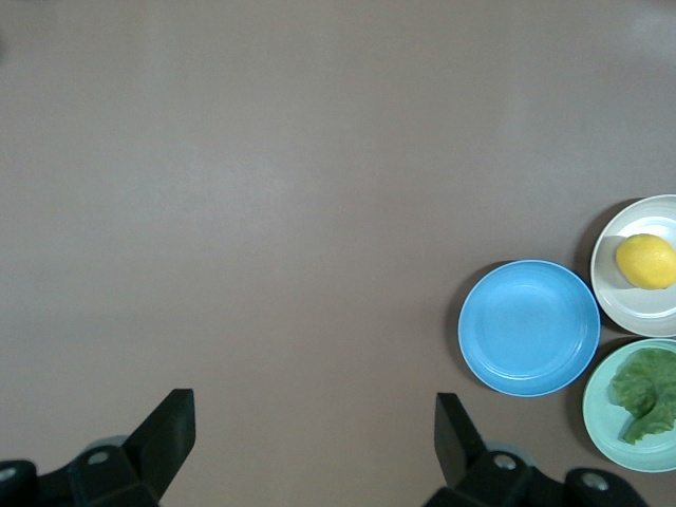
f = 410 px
Operator: Please tell me the depth of the surface at (x=364, y=319) as seen from the camera. I need it in centimeters. Digits only.
Robot: 60.7
Operator: Distance between the surface at (x=611, y=44) and the surface at (x=383, y=400) please
I need it in centimeters. Digits only.
Robot: 60.0
Operator: Tell me how far it is between the surface at (x=364, y=319) and the surface at (x=630, y=327). I need it in centimeters. Digits only.
Robot: 37.5
Operator: How far do you reckon the surface at (x=177, y=169) is from the surface at (x=108, y=364)? I need it in centimeters. Digits only.
Robot: 32.1
Operator: At what distance from the camera does the surface at (x=368, y=199) appear? I need it in centimeters. Digits only.
Robot: 59.3
Operator: Report the depth value at the surface at (x=108, y=364). I need it in centimeters. Digits only.
Robot: 62.9
Operator: For this image, determine the depth of the surface at (x=383, y=400). I need it in centimeters. Digits only.
Robot: 61.5
